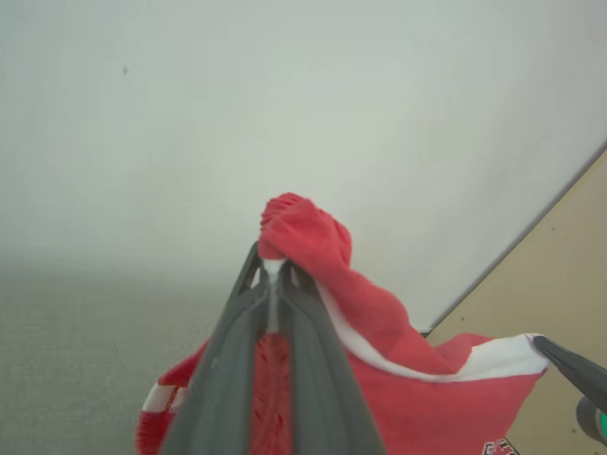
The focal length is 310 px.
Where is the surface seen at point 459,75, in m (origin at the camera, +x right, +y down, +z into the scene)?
(0.328, -0.321, 0.686)

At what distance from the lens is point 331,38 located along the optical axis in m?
0.512

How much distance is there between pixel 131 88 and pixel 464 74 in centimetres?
65.8

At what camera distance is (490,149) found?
0.838 metres

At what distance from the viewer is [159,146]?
453 mm

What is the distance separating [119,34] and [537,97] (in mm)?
857

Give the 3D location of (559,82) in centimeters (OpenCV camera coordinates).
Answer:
(57.9, -32.9, 74.1)

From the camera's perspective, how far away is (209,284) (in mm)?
652

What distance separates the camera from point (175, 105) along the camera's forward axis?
0.437 meters

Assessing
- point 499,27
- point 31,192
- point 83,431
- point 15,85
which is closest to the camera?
point 83,431

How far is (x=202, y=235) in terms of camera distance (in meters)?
0.579

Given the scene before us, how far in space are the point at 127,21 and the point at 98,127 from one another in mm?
139

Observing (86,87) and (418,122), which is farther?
(418,122)

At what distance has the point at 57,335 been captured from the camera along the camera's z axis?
0.295 metres

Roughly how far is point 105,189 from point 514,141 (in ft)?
3.045

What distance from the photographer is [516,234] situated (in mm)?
1005

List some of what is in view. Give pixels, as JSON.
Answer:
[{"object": "garment", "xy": [433, 404]}]

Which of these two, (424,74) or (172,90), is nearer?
(172,90)
